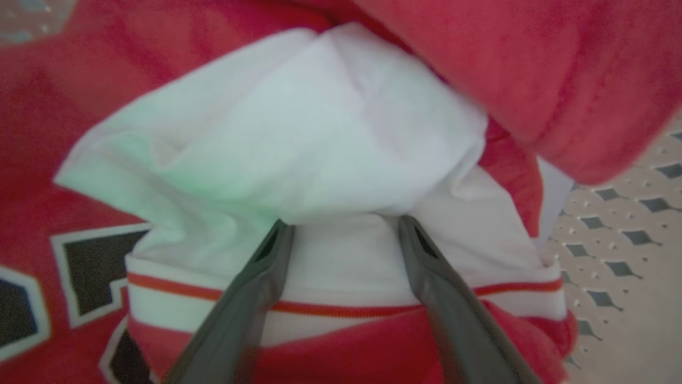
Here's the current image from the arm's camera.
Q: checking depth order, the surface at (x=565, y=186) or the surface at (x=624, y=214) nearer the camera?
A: The surface at (x=624, y=214) is closest.
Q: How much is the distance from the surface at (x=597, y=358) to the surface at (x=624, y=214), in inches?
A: approx 2.1 in
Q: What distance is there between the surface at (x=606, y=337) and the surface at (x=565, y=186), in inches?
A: Straight line: 2.3 in.
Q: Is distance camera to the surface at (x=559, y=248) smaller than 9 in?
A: yes
